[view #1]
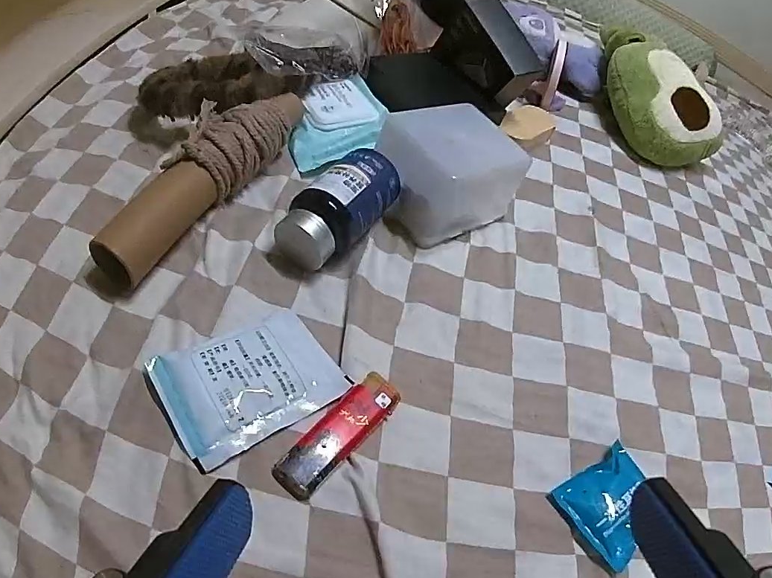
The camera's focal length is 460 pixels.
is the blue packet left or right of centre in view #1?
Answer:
right
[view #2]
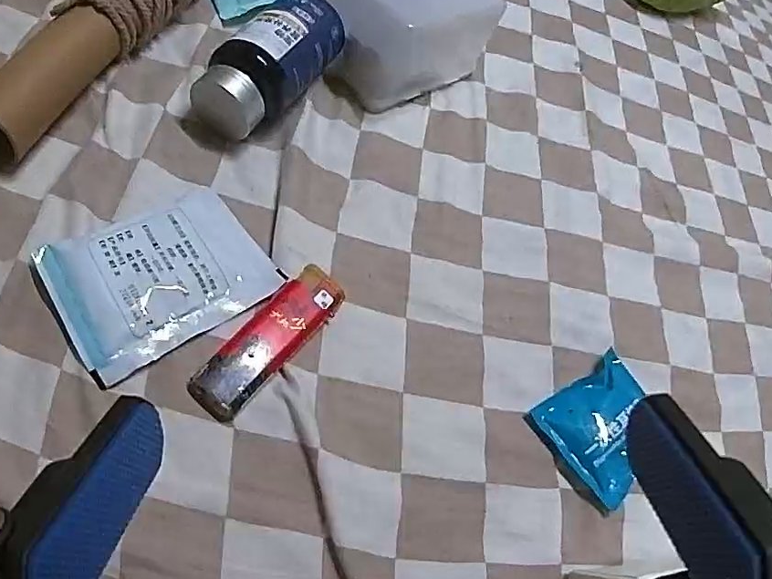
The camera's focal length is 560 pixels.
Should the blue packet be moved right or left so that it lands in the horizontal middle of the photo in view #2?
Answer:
left
